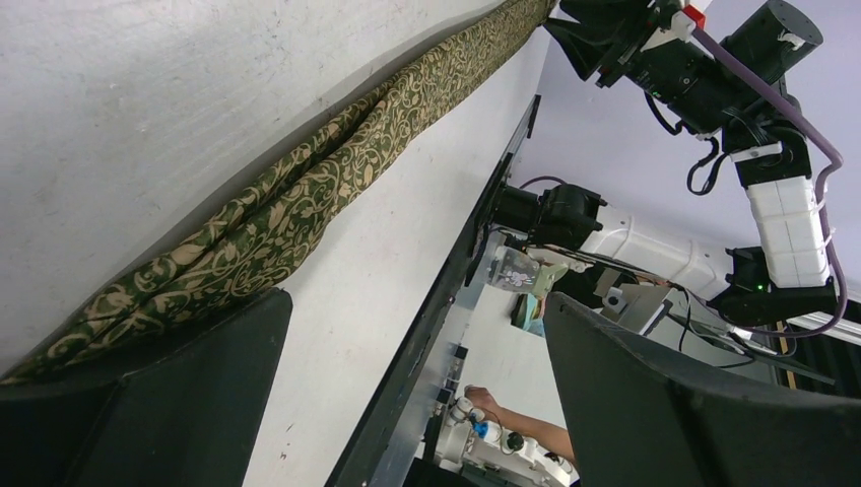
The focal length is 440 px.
For the fingers to line up with the fabric at (x=255, y=240), the hand should shift 0.040 m to the left.
